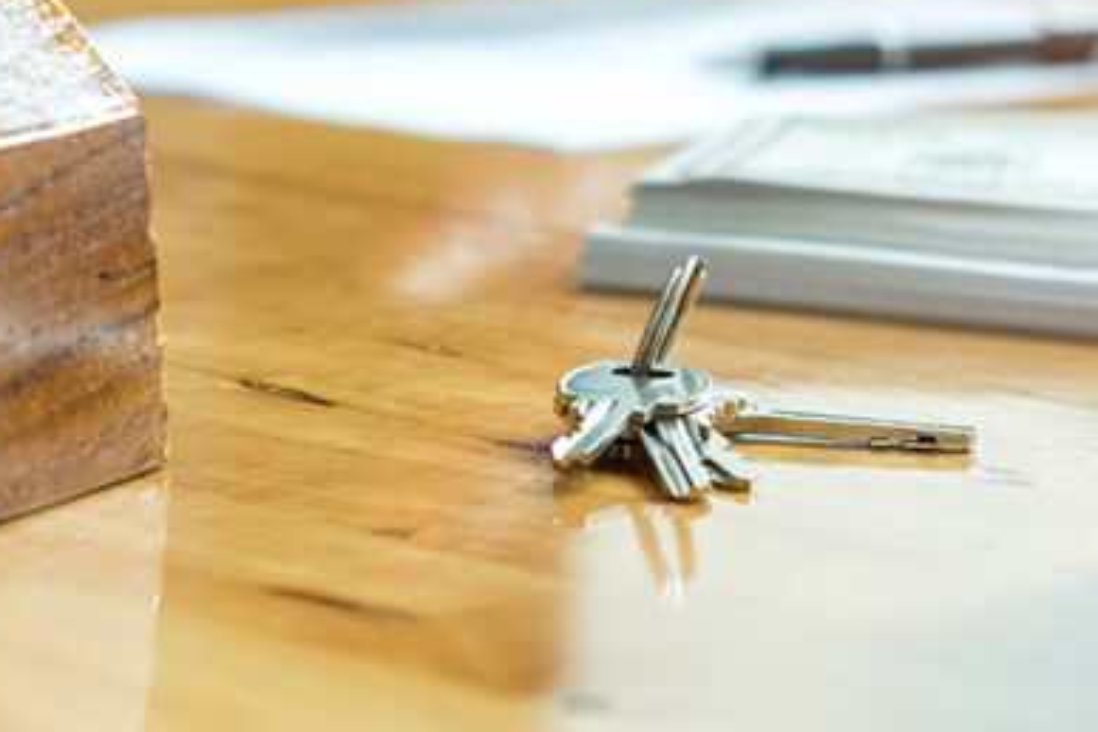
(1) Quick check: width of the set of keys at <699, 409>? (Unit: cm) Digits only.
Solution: 4.1
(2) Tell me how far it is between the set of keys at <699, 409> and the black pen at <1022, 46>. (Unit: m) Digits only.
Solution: 0.372
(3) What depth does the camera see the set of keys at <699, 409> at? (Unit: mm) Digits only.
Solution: 716
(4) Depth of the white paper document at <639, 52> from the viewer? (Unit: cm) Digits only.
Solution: 108.1
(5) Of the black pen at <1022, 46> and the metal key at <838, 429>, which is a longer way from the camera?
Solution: black pen
